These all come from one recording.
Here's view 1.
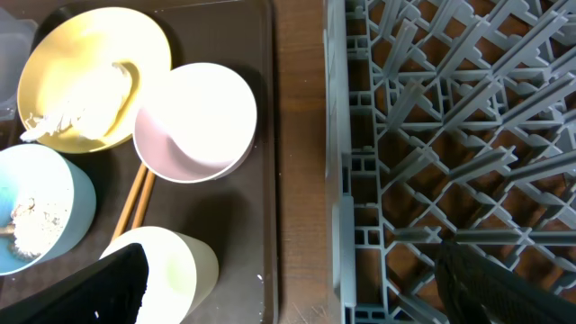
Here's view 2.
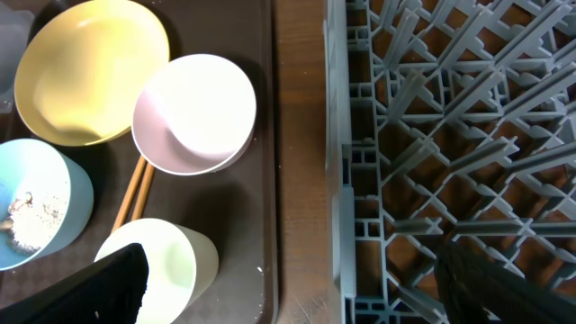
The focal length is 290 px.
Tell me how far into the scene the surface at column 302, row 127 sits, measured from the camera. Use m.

0.301 m.

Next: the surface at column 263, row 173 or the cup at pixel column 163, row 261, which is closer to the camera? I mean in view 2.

The cup at pixel column 163, row 261.

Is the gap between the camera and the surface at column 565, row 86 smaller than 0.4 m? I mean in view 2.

Yes.

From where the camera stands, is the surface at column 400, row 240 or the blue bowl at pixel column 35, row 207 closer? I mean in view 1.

The surface at column 400, row 240.

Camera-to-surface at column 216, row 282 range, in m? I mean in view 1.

0.270 m.

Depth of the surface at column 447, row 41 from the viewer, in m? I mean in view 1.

0.298 m.

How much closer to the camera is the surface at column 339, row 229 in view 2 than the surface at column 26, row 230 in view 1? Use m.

0.118 m.

